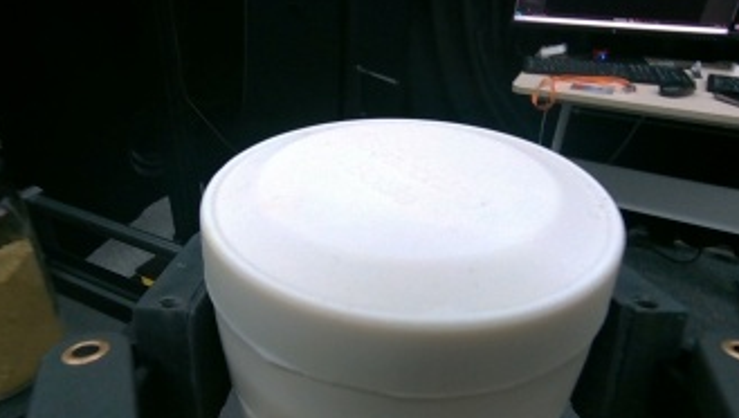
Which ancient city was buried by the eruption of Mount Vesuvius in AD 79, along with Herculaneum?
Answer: Pompeii
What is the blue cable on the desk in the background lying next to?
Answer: The cable is orange, not blue; it's by the keyboard.
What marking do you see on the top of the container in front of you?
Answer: Faint scuffs and small specks
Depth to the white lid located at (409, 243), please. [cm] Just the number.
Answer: 6.3
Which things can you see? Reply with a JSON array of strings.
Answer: ["white lidded container", "dark gripper parts", "glass jar with tan contents", "desk", "monitor", "keyboard", "mouse", "orange cable", "dark curtain"]
